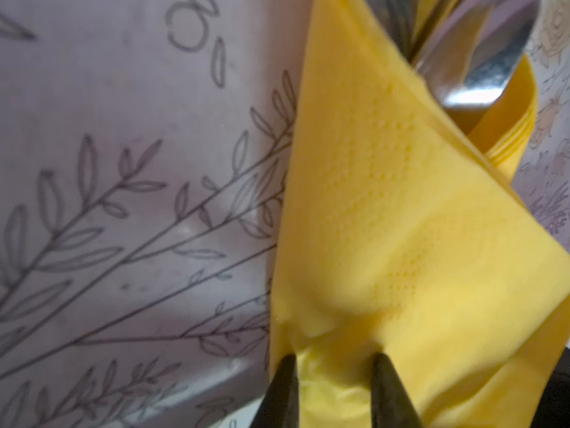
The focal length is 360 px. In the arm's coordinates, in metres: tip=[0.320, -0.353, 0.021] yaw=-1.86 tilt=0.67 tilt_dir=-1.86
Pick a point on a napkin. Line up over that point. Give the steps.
Napkin: pixel (418, 268)
Where the gripper would land: (334, 376)
Gap right in the picture ≈ 0.018 m
Gap up in the picture ≈ 0.029 m
Picture right, in the arm's axes = (cos(yaw), sin(yaw)) = (cos(-1.86), sin(-1.86)) = (-0.285, -0.958)
Picture up, in the arm's axes = (-sin(yaw), cos(yaw)) = (0.958, -0.285)
Move = gap right * picture right + gap up * picture up = 0.018 * (-0.285, -0.958) + 0.029 * (0.958, -0.285) = (0.023, -0.026) m
Goal = tip + move = (0.320, -0.353) + (0.023, -0.026) = (0.343, -0.379) m
Distance to move = sqrt(0.023^2 + (-0.026)^2) = 0.035 m
Lined up to begin with (within 0.02 m)? 0.035 >= 0.02, so no
